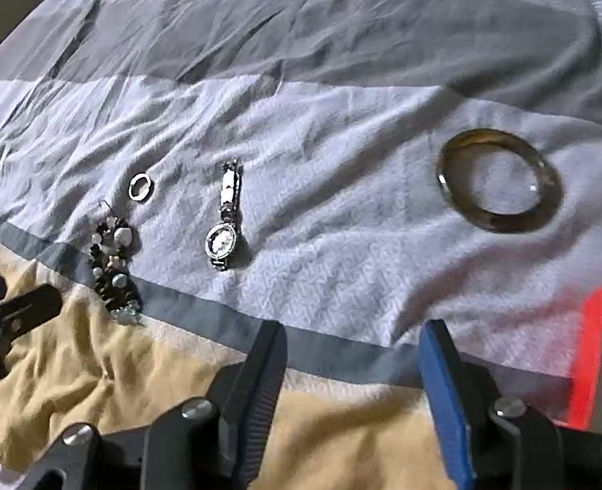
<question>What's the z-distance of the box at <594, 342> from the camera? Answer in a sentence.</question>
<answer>I'd say 15.8 cm.</answer>
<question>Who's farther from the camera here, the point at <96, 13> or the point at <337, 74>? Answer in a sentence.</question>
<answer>It's the point at <96, 13>.</answer>
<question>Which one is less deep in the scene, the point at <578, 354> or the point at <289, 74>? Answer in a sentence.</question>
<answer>The point at <578, 354> is closest.</answer>
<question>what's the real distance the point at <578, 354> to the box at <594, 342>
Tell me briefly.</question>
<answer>Roughly 2.5 cm.</answer>
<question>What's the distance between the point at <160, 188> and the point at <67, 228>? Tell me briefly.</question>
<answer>roughly 9.5 cm</answer>
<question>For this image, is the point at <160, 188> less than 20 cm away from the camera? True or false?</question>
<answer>false</answer>
